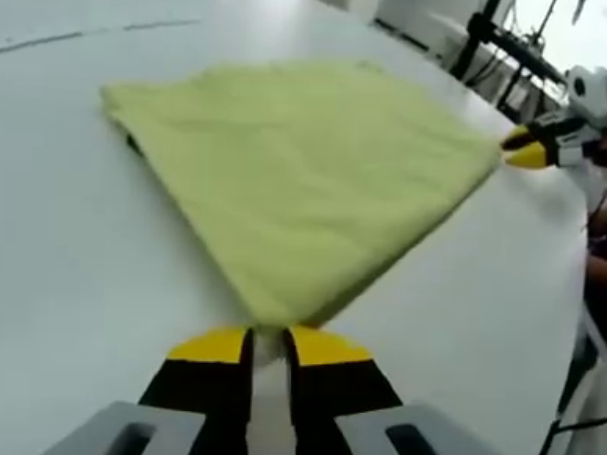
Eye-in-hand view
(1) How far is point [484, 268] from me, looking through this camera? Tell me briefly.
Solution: Close to 8.7 in.
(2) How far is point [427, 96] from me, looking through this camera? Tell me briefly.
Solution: Close to 16.3 in.
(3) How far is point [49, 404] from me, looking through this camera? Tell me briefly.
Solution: Close to 3.5 in.
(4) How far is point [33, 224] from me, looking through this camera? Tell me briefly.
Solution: Close to 5.2 in.
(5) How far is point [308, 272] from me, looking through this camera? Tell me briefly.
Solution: Close to 6.4 in.
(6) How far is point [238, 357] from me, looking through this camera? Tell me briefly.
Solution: Close to 3.6 in.
